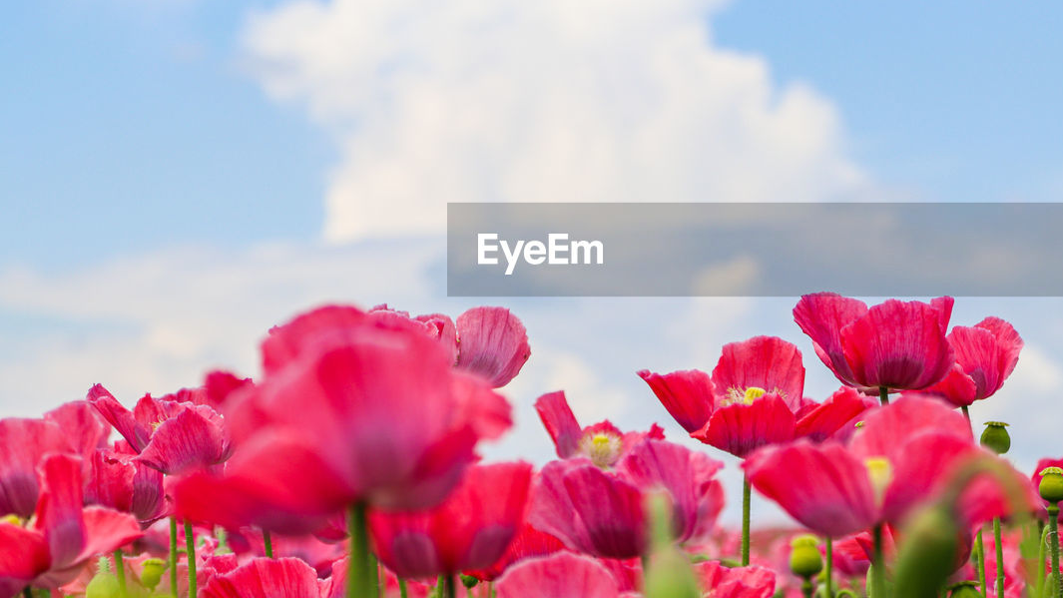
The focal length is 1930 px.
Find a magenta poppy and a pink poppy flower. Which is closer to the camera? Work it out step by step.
Magenta poppy: at (752, 397), depth ≈ 86.5 cm
Pink poppy flower: at (349, 427), depth ≈ 53.6 cm
Depths: 53.6 < 86.5
Closer to the camera: pink poppy flower
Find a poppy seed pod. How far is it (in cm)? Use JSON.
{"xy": [924, 561], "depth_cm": 50.8}
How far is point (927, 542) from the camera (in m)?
0.508
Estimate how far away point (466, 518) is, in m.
0.626
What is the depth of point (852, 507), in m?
0.614
